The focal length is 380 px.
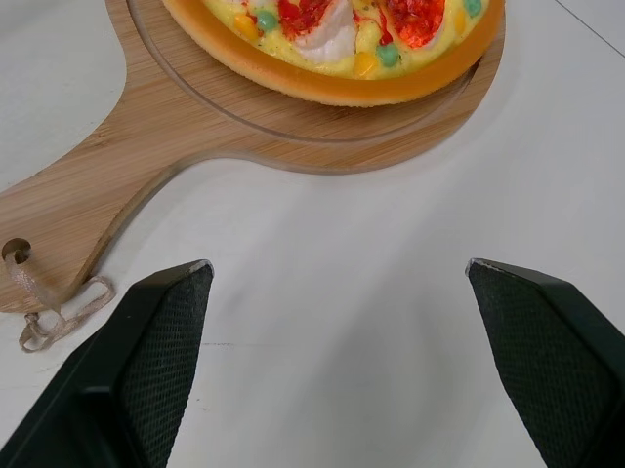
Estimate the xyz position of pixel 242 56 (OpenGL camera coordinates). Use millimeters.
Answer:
(-27, 67, -140)

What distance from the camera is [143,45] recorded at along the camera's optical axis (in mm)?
157

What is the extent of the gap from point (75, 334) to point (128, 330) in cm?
9.6

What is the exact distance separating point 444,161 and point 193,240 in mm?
115

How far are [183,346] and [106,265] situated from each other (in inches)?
3.28

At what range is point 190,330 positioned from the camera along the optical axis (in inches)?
3.41

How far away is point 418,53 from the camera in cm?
15.4

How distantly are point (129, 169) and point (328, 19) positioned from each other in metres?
0.094

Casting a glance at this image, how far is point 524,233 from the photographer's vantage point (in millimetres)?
171

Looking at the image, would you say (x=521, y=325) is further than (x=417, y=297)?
No

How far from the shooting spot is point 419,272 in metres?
0.160

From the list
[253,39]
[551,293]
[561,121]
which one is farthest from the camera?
[561,121]

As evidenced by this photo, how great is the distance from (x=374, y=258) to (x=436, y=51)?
9.0 centimetres

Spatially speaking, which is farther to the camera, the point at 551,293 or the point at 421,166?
the point at 421,166

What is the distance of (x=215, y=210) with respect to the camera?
0.510 ft

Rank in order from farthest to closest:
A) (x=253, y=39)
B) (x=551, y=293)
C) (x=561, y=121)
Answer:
(x=561, y=121) → (x=253, y=39) → (x=551, y=293)

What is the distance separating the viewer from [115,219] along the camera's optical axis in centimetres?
14.1

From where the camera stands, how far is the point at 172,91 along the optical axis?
0.155 meters

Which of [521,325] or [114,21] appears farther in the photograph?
[114,21]

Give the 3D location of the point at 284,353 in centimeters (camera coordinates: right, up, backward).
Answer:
(-1.1, -4.5, -14.6)

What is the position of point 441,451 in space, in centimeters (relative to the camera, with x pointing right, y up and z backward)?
(4.9, -8.3, -14.6)

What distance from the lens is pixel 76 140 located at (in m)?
0.155

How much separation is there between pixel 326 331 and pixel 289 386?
0.025 metres
